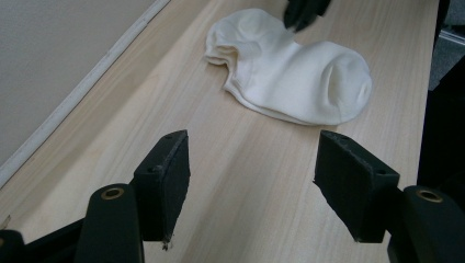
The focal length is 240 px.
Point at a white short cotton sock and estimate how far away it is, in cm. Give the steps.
Position in the image: (301, 83)
Edge pixels: (207, 38), (363, 107)
Apparent size = √((363 − 207)² + (107 − 38)²) = 171 px
Physical size ≈ 15.7 cm
Depth = focal length × physical size / apparent size = 240 × 15.7 / 171 = 22.0 cm
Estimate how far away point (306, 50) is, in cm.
22.8
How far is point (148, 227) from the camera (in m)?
0.072
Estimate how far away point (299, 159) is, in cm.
19.2
